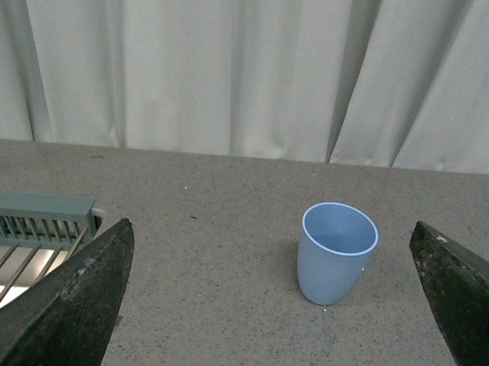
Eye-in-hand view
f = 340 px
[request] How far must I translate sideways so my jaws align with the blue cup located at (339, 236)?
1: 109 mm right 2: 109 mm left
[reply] 1: 109 mm right
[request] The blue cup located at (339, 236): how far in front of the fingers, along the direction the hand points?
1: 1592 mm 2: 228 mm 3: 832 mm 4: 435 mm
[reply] 2: 228 mm
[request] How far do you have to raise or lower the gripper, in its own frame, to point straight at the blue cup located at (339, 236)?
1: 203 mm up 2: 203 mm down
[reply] 2: 203 mm down
